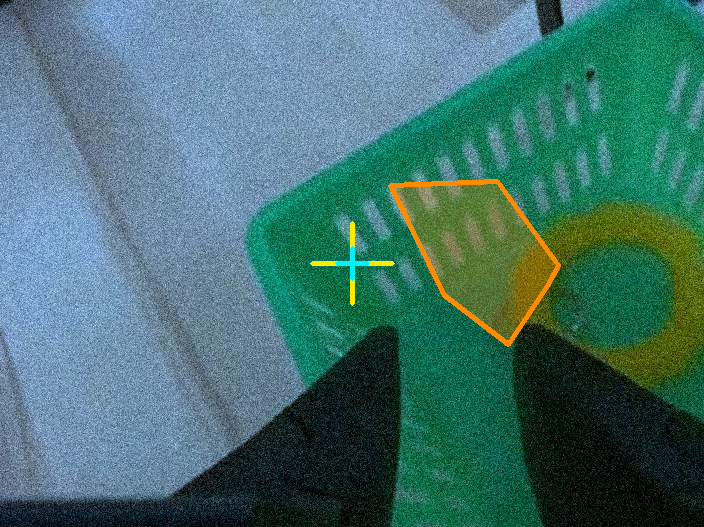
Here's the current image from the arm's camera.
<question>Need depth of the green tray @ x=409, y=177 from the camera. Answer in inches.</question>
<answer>around 6.2 inches</answer>
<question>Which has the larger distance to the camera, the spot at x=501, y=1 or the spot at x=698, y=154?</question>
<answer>the spot at x=501, y=1</answer>
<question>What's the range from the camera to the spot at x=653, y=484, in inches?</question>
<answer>around 2.3 inches</answer>
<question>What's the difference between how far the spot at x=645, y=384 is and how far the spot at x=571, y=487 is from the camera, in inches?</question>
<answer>around 3.1 inches</answer>
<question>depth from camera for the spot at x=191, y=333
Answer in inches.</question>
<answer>around 8.6 inches</answer>
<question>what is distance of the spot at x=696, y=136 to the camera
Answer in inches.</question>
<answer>around 6.0 inches</answer>
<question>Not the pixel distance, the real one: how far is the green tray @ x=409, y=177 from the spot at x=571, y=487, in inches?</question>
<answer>around 3.7 inches</answer>
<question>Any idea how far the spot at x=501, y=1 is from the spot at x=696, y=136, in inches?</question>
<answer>around 4.4 inches</answer>
